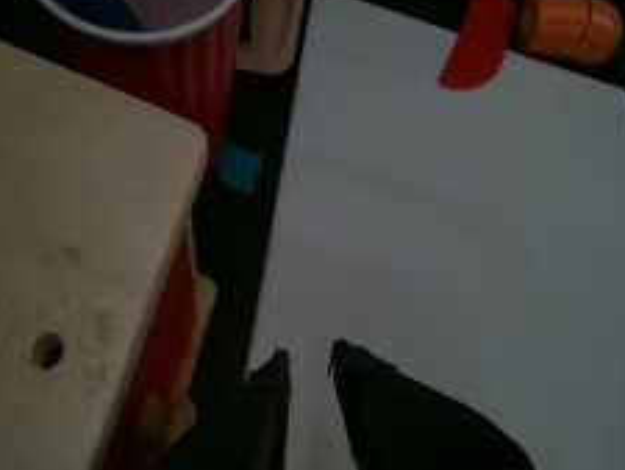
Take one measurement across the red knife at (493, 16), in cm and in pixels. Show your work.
Physical size ≈ 3.6 cm
Edges: (470, 8), (512, 23)
Apparent size = √((512 - 470)² + (23 - 8)²) = 45 px
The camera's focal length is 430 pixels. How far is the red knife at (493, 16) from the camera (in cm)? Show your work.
Depth = focal length · physical size / apparent size = 430 · 3.6 / 45 = 34.4 cm
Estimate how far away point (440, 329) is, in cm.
25.3
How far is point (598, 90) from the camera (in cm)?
33.8
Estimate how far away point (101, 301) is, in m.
0.13
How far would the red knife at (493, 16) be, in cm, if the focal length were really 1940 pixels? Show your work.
Depth = focal length · physical size / apparent size = 1940 · 3.6 / 45 = 155.2 cm
